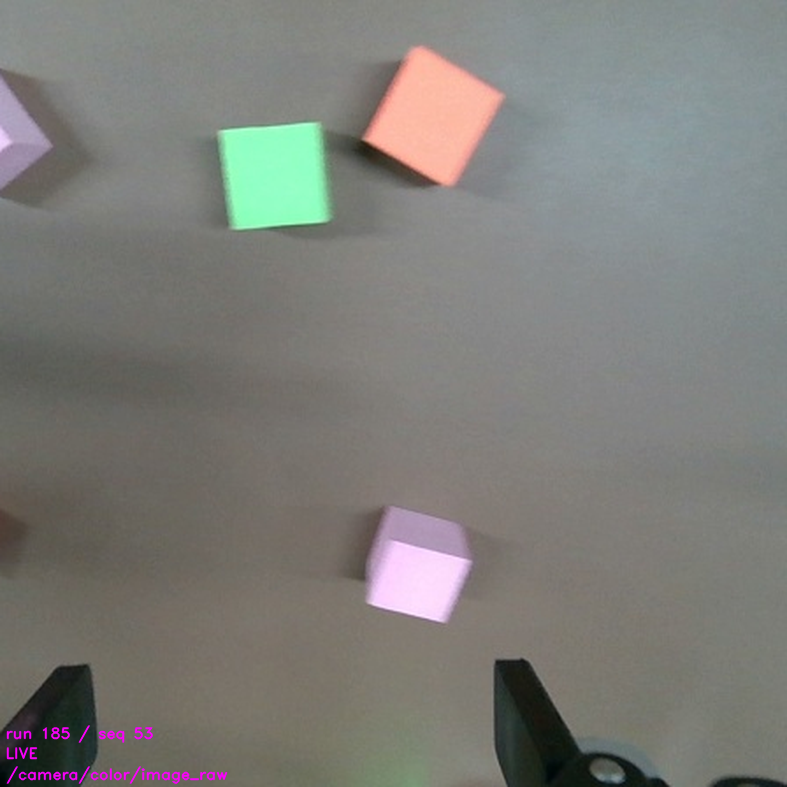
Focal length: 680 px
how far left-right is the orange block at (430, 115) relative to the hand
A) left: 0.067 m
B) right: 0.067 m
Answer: B)
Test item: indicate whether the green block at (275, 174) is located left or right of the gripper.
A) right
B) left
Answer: B)
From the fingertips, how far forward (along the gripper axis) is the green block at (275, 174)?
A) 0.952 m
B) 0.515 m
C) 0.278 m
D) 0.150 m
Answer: C)
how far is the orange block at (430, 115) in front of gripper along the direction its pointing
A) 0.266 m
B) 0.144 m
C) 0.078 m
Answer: A)
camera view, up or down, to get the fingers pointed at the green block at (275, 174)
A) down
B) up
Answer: B)
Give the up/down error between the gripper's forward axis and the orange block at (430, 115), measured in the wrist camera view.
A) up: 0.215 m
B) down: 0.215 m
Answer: A)
